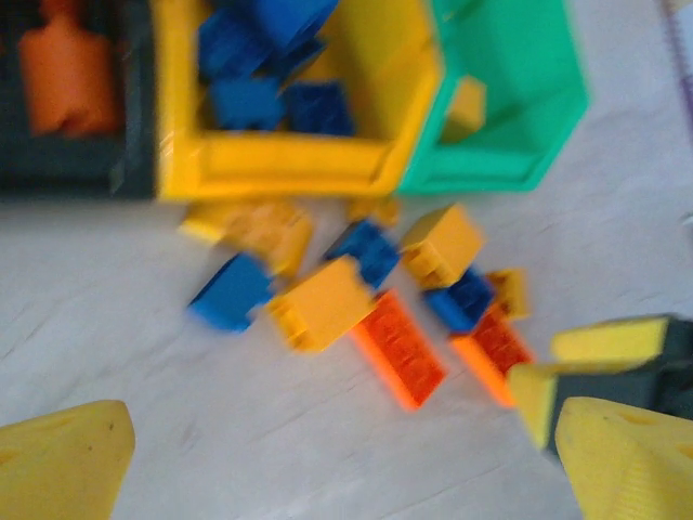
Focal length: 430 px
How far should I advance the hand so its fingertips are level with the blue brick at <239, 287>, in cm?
Roughly 9.4 centimetres.

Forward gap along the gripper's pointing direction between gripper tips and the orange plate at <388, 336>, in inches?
Roughly 5.1 inches.

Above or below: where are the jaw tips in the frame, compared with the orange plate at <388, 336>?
Below.

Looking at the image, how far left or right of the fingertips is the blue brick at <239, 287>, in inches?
Left 1.7 inches.

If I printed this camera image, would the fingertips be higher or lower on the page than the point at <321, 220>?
Lower.

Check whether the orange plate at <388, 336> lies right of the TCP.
Yes.

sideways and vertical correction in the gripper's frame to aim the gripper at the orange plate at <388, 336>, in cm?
Right 2.6 centimetres, then down 7.0 centimetres.

